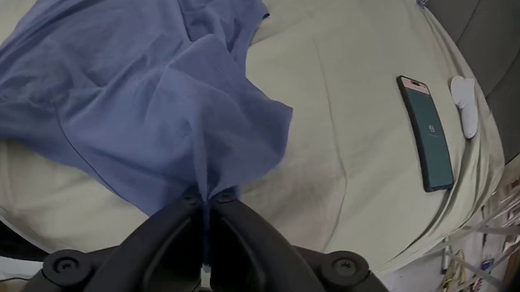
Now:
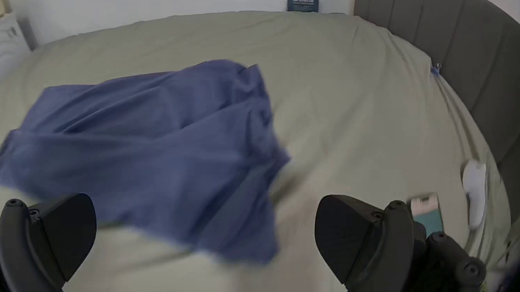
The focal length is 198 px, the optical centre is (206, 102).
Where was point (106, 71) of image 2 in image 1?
out of view
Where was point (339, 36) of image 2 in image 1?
out of view
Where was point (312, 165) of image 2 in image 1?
[298, 23]
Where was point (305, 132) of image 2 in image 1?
[290, 4]
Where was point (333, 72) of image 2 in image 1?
out of view
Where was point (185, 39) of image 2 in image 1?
out of view
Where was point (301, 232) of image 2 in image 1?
[292, 68]
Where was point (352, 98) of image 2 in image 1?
out of view
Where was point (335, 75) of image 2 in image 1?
out of view
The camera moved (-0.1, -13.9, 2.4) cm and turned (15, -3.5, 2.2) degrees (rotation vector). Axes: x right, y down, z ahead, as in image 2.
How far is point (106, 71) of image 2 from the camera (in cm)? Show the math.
Match in image 1: out of view, so can't triangulate
Depth ≈ 53.3 cm
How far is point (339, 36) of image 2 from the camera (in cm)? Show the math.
Match in image 1: out of view, so can't triangulate
Depth ≈ 53.3 cm
